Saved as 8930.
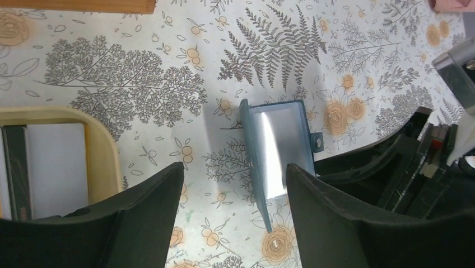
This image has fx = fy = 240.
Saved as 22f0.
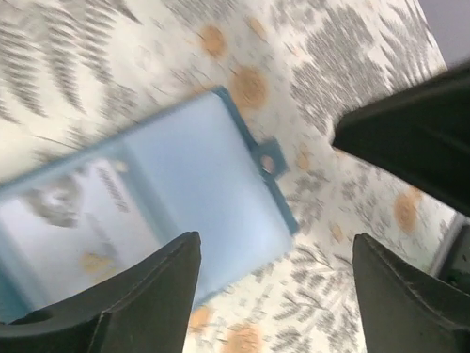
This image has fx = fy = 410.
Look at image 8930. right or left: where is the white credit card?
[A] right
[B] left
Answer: [B] left
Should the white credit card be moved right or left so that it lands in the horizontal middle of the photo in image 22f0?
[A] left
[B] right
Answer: [B] right
